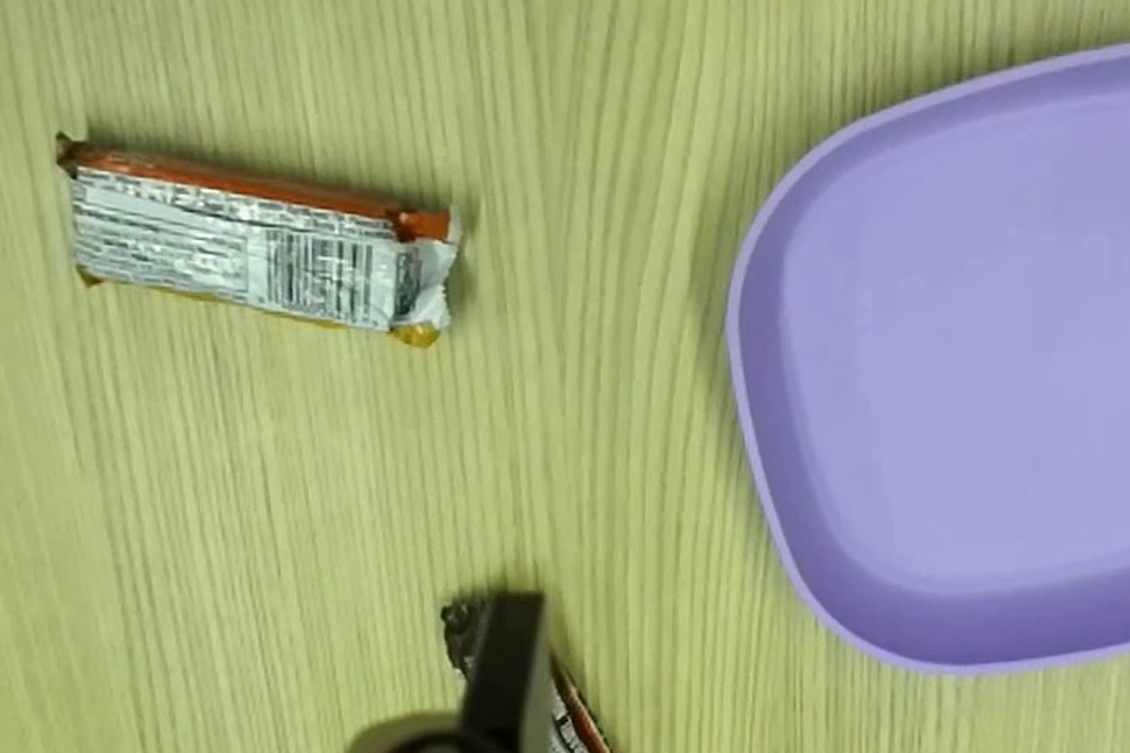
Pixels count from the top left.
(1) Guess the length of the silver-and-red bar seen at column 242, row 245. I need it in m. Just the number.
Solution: 0.113
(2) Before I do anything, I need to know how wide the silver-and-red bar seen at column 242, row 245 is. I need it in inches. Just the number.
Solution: 1.5
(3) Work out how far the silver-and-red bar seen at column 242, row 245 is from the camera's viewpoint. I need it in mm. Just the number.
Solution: 357
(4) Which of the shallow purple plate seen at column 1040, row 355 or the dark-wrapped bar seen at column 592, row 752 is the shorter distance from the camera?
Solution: shallow purple plate
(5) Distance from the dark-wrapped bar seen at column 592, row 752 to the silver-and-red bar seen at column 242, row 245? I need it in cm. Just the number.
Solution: 21.2
